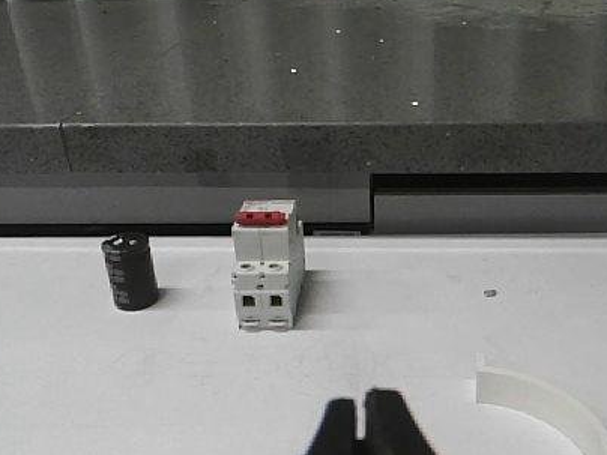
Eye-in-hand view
Let's figure out how wide the small dark cylinder at x=126, y=251 is. I need it in cm.
roughly 2.7 cm
What does the small dark cylinder at x=126, y=251 measure lengthwise? I need it in cm.
roughly 5.2 cm
